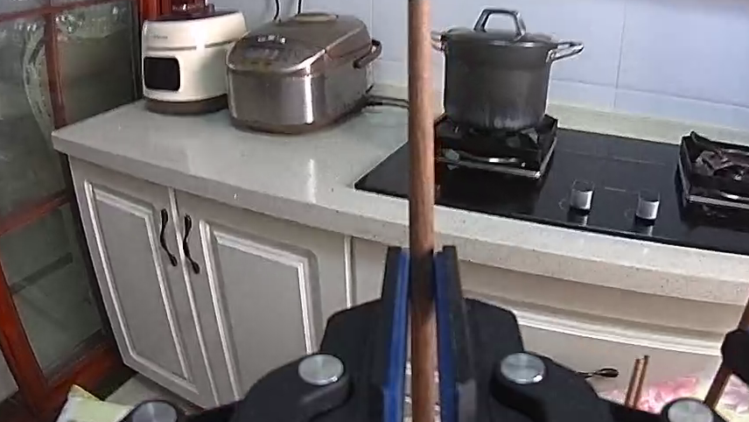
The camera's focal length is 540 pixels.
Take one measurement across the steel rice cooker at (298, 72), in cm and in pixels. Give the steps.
Physical span ≈ 30.9 cm
Opposite edges: (228, 72), (369, 72)
Apparent span = 369 - 228 = 141 px
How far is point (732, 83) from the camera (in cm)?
107.1
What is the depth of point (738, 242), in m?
0.69
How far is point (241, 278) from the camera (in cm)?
95.1
